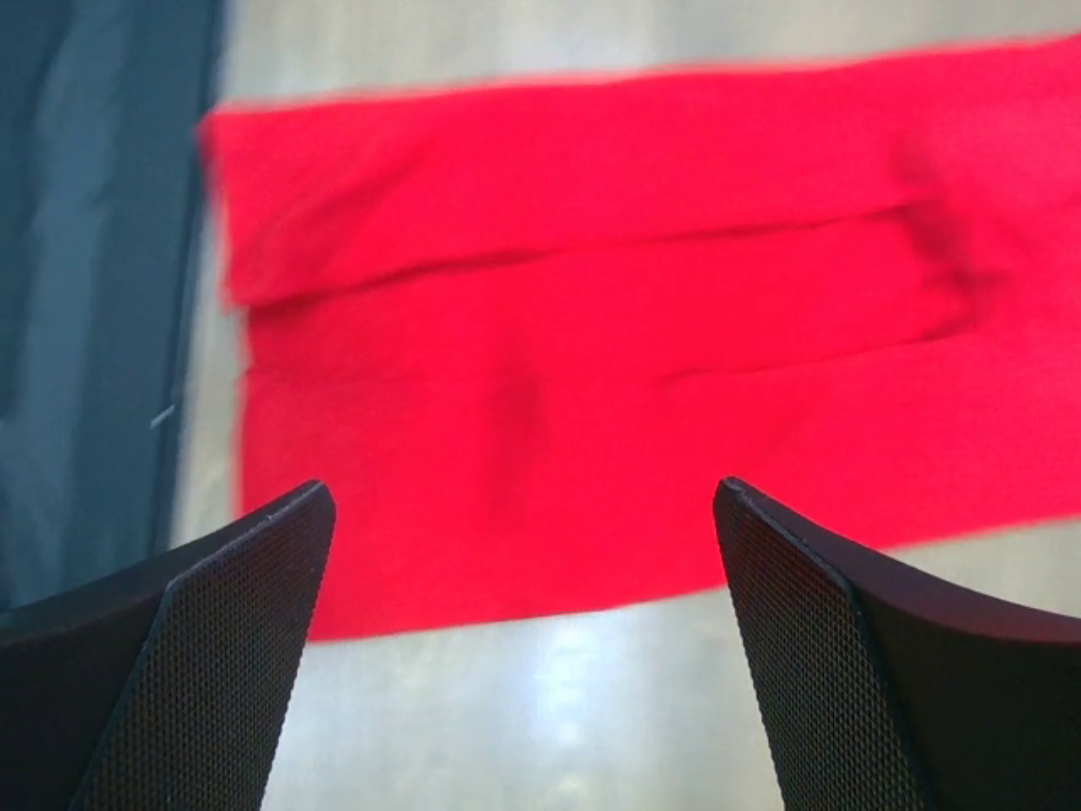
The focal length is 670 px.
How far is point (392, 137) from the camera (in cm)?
32.7
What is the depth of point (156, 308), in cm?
31.1
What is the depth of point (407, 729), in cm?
30.7
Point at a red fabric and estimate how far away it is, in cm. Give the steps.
Location: (549, 308)
Endpoints: (641, 76), (688, 590)
Apparent size = √((688 − 641)² + (590 − 76)²) = 516 px
Real size ≈ 26.4 cm
Depth = focal length × real size ÷ apparent size = 670 × 26.4 ÷ 516 = 34.3 cm
